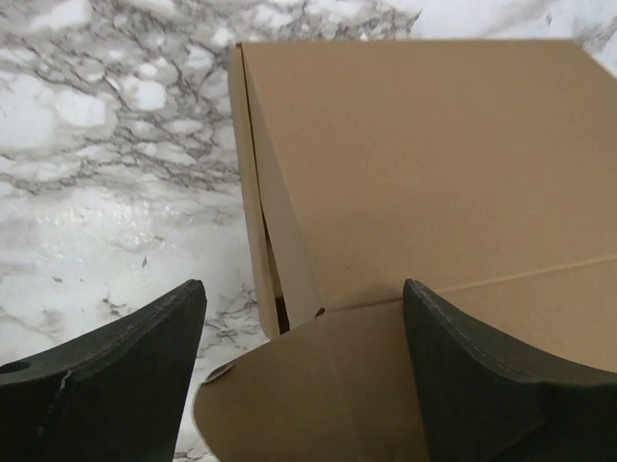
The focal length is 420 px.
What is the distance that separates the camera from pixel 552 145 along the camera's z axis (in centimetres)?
22.5

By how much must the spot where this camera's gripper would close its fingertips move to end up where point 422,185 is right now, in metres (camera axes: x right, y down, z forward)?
(0.055, -0.042, 0.044)

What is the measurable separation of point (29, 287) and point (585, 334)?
1.036ft

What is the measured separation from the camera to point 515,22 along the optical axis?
1.205 feet

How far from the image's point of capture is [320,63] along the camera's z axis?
0.809 ft

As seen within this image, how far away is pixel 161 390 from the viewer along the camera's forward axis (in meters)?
0.109

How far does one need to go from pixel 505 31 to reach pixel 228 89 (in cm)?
25.3

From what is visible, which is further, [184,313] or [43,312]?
[43,312]

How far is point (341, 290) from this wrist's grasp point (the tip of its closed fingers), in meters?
0.015

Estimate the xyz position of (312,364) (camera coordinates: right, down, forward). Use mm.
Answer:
(2, 44, 136)

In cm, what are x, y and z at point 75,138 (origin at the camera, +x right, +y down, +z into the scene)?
(-15.6, -6.2, 28.5)

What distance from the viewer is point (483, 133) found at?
224 millimetres

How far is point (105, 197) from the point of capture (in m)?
0.289

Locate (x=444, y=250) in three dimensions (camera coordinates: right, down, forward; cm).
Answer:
(5.7, 0.8, 17.2)

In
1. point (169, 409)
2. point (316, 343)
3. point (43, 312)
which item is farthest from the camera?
point (43, 312)

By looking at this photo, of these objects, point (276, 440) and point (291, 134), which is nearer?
point (276, 440)

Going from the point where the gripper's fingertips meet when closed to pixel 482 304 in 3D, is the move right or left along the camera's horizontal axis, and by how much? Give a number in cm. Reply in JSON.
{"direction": "right", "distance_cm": 7.0}

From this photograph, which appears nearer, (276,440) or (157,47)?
(276,440)

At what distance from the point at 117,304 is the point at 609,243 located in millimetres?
293

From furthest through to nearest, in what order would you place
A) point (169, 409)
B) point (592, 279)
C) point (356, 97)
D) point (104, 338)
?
point (356, 97) → point (592, 279) → point (169, 409) → point (104, 338)

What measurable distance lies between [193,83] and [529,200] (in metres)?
0.235

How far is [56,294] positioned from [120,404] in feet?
0.770

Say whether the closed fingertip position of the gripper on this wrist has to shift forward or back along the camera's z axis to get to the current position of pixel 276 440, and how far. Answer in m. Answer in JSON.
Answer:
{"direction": "back", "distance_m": 0.022}

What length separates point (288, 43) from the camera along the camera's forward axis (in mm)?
256

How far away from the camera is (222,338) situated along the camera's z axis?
307mm

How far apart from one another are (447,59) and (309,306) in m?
0.199

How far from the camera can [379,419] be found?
125mm
